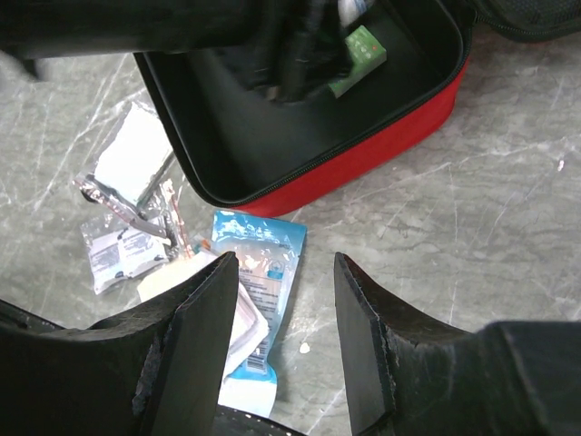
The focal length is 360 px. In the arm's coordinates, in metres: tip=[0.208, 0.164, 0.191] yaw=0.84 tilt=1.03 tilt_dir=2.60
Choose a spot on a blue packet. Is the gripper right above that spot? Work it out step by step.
Blue packet: at (267, 245)
Going straight down, the gripper lands at: (355, 261)
Gap right in the image ≈ -0.082 m
Gap up in the image ≈ 0.015 m
Image right, in the arm's axes = (cos(yaw), sin(yaw)) = (cos(0.84), sin(0.84)) = (0.667, 0.745)
Image up, in the arm's axes = (-sin(yaw), cos(yaw)) = (-0.745, 0.667)
Move = gap right × image right + gap up × image up = -0.082 × (0.667, 0.745) + 0.015 × (-0.745, 0.667) = (-0.066, -0.051) m
Goal = tip + move = (0.208, 0.164) + (-0.066, -0.051) = (0.142, 0.113) m
Distance to move = √((-0.066)² + (-0.051)²) = 0.083 m
Lined up (within 0.02 m)? 0.083 ≥ 0.02, so no
